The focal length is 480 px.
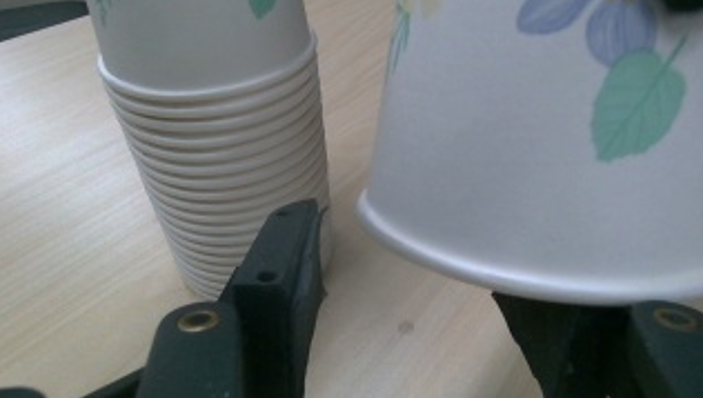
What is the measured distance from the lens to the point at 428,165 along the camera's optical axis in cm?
9.0

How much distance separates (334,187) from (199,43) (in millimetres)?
140

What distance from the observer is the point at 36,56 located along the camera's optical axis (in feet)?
1.346

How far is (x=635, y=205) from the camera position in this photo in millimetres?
81

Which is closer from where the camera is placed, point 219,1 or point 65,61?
point 219,1

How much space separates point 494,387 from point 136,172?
0.731 feet

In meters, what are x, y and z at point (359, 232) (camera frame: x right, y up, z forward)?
(0.004, -0.017, 0.239)

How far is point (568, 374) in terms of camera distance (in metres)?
0.079

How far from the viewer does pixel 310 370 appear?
0.183 m

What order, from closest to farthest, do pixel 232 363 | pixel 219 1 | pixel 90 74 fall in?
1. pixel 232 363
2. pixel 219 1
3. pixel 90 74

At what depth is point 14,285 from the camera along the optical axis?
219 millimetres

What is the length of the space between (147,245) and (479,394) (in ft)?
0.543

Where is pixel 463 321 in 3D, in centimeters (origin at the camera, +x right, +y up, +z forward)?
(4.6, -5.1, 19.8)

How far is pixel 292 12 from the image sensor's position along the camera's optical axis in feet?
0.491

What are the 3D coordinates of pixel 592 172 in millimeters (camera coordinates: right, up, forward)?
(41, 4, 80)

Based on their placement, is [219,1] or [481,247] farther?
[219,1]

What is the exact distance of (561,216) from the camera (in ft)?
0.274

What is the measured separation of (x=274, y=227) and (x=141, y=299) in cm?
14.5

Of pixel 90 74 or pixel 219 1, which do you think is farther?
pixel 90 74

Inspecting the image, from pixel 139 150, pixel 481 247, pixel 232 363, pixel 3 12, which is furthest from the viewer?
pixel 3 12

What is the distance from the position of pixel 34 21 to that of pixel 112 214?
43.80 inches

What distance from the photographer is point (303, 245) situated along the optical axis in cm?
9.0
